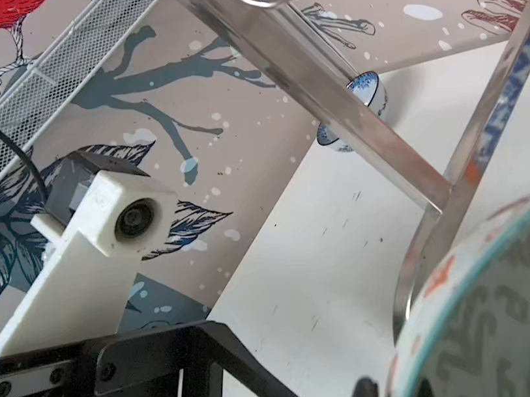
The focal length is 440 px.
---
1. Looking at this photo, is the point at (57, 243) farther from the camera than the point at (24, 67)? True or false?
false
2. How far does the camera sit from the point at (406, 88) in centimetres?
59.0 centimeters
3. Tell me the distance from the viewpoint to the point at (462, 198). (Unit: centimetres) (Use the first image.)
17.4 centimeters
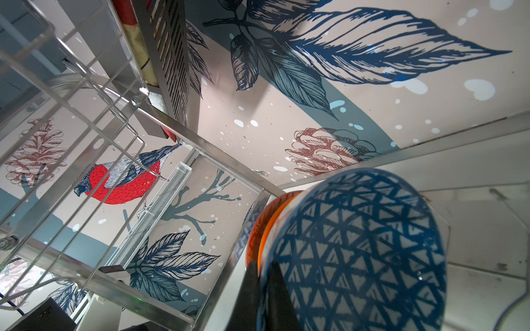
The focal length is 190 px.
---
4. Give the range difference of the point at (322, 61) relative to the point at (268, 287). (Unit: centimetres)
19.3 centimeters
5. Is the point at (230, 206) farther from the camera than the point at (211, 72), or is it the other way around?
the point at (230, 206)
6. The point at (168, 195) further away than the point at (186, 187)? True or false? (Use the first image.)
false
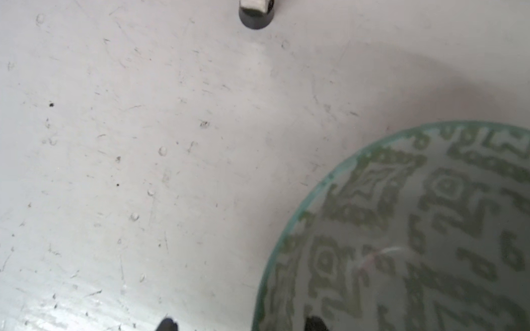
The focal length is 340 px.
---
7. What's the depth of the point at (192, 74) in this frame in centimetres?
14.9 centimeters
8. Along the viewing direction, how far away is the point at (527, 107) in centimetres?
15.6 centimeters
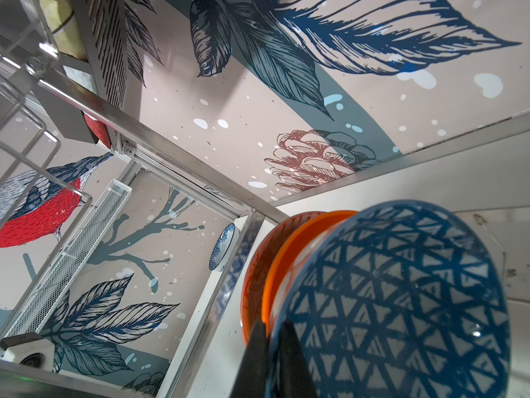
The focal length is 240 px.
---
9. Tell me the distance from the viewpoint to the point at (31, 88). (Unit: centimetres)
16.8 centimeters
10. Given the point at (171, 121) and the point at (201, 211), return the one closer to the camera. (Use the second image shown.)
the point at (171, 121)
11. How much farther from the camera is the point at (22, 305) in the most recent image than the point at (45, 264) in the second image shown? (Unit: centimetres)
45.2 centimeters
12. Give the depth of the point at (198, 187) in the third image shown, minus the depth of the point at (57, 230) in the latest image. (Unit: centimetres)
-52.6 centimeters
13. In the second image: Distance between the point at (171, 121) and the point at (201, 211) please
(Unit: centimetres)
65.1 centimeters
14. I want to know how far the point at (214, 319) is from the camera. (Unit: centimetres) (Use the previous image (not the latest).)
14.5 centimeters
